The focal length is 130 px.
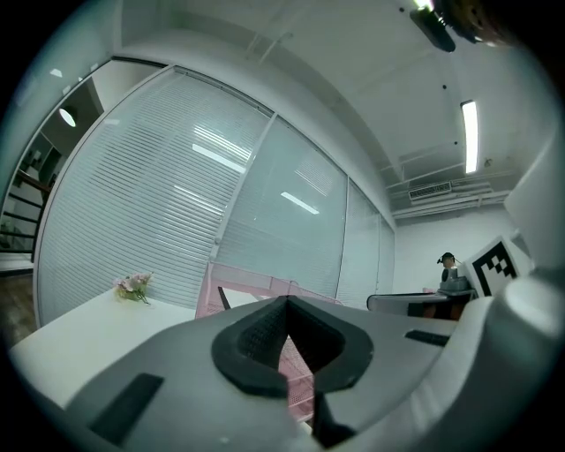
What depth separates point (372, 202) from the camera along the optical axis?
1802 millimetres

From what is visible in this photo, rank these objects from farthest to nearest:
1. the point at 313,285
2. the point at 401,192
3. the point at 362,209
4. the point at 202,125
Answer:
the point at 401,192, the point at 362,209, the point at 313,285, the point at 202,125

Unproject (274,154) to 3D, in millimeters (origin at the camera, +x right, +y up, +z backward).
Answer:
(-74, 547, -946)

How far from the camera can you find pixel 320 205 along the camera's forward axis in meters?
1.14

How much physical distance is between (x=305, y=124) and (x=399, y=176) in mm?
2361

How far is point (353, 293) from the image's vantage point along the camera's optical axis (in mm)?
1279

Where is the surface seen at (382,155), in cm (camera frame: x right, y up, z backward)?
(181.0, 129.2, -193.9)

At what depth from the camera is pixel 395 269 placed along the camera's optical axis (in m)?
2.23

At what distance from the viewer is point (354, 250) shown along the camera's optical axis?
1366mm

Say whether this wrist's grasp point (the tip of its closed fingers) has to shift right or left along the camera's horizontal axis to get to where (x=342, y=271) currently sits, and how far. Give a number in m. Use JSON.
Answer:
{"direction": "right", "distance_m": 0.559}

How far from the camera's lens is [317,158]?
1236 millimetres

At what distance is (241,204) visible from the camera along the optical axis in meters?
0.76

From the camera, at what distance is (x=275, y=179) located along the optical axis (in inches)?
36.37

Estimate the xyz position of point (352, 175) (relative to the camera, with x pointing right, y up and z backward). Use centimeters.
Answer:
(89.0, 66.0, -154.8)

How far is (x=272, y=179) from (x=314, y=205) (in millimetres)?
423

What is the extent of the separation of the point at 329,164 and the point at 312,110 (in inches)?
30.45

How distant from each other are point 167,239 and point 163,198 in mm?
210

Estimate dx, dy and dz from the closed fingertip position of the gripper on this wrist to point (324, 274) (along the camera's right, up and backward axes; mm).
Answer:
(336, -360, -952)

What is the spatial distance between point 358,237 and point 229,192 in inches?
56.91

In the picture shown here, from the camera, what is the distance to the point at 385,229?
2093 mm

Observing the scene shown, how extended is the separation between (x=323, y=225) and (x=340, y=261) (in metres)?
0.40

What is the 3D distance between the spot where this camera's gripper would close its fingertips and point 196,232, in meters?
0.67

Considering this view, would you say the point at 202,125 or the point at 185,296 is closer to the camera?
the point at 185,296

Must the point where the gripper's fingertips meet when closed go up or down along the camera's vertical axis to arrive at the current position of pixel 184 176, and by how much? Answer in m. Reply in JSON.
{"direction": "up", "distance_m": 0.324}

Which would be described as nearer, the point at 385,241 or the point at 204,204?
the point at 204,204

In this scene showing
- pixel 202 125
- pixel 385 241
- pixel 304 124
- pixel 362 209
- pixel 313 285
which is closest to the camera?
pixel 202 125

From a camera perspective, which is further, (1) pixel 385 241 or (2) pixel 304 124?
(1) pixel 385 241
